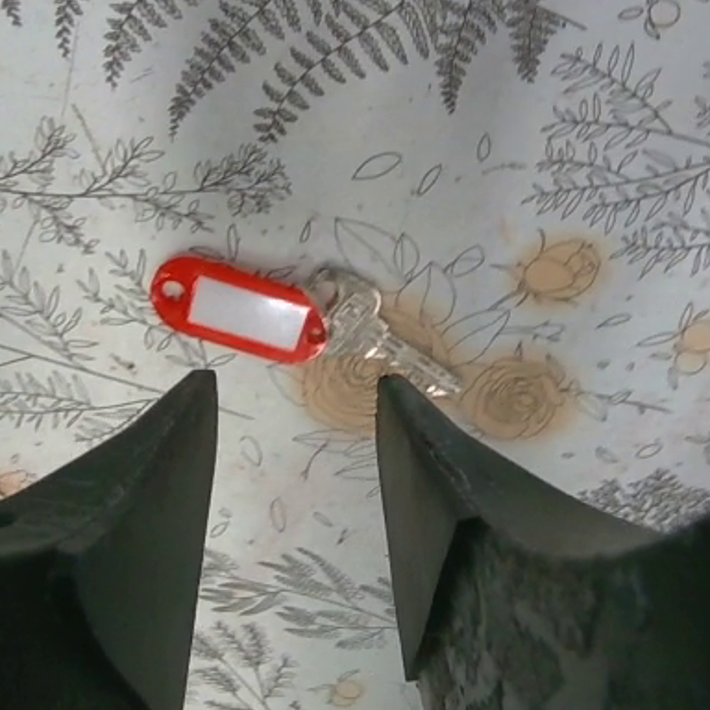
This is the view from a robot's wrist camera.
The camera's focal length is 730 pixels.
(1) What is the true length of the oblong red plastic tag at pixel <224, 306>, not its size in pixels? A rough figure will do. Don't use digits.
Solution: five centimetres
